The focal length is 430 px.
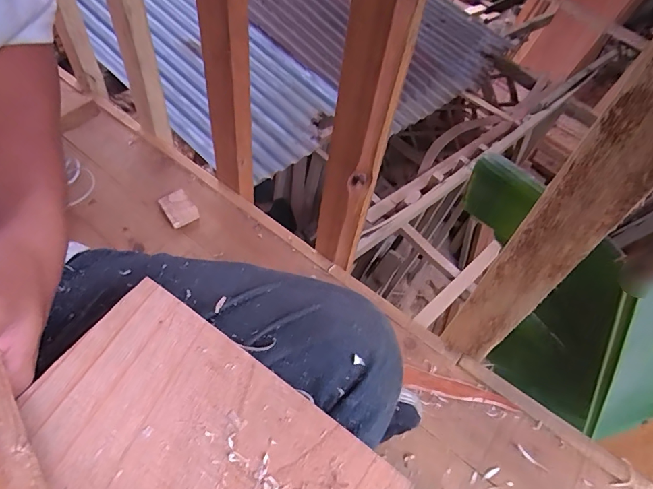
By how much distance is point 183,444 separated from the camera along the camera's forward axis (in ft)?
0.774

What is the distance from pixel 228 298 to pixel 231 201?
364 mm

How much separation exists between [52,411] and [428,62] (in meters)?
2.620

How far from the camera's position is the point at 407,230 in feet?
5.956

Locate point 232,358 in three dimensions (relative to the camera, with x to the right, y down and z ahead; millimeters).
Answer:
(-58, 70, 262)

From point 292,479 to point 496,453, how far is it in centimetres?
31.9

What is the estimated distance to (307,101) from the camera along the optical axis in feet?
6.350

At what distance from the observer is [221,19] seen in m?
0.459

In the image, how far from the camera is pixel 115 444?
231mm

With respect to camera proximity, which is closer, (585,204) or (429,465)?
(585,204)

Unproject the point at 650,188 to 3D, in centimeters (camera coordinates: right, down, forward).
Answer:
(21.3, -3.7, 29.8)

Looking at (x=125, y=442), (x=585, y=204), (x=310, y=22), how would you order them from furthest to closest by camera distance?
1. (x=310, y=22)
2. (x=585, y=204)
3. (x=125, y=442)

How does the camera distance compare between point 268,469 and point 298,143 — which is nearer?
point 268,469

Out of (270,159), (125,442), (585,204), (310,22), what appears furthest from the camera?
(310,22)

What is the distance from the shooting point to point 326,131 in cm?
182.5

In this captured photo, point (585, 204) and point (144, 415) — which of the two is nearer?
point (144, 415)

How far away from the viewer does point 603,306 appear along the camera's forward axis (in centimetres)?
69.7

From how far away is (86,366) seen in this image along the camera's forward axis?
0.251 m

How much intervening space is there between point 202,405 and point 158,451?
32mm

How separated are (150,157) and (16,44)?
415 mm

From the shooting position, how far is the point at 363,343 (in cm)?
28.8

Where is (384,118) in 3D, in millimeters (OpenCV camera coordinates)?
(54, -121, 418)

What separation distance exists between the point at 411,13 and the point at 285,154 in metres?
1.375
